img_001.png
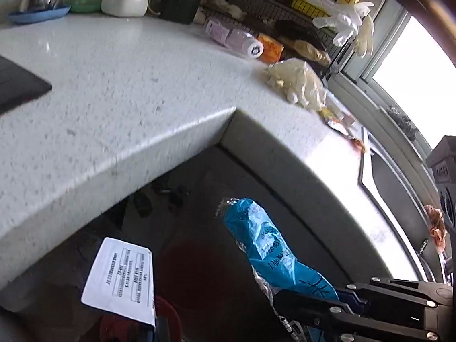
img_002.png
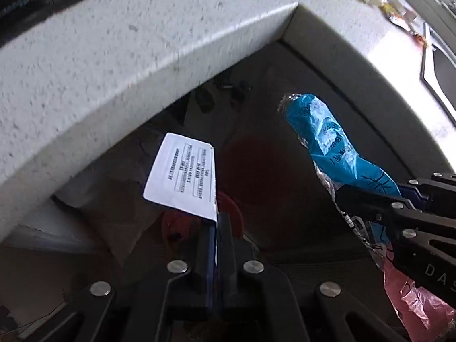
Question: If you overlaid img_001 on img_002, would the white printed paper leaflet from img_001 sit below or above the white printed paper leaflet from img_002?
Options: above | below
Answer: below

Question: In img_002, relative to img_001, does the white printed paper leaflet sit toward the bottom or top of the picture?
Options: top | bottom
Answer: top

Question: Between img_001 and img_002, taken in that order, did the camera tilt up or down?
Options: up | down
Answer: down

